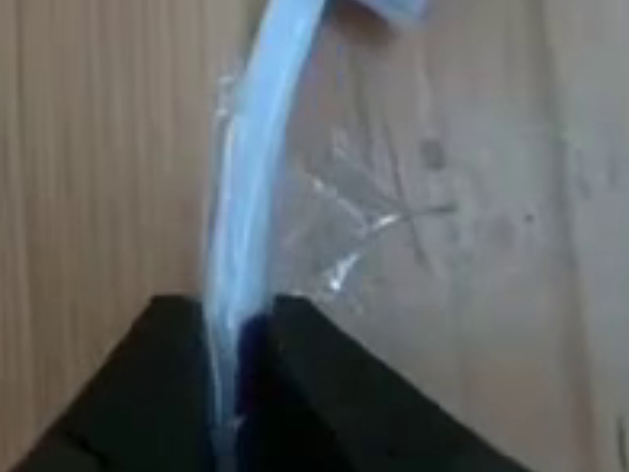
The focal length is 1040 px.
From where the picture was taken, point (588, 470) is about 3.9 in away.
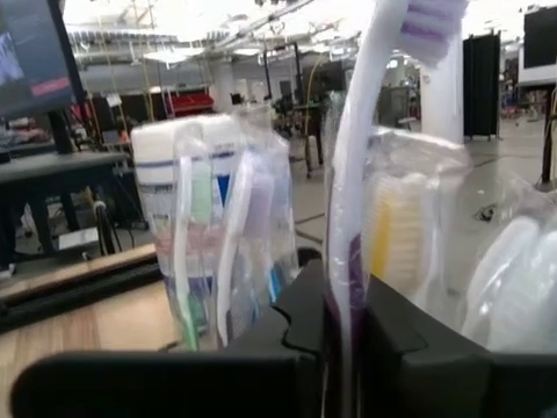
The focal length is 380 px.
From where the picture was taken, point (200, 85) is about 208.7 in away.
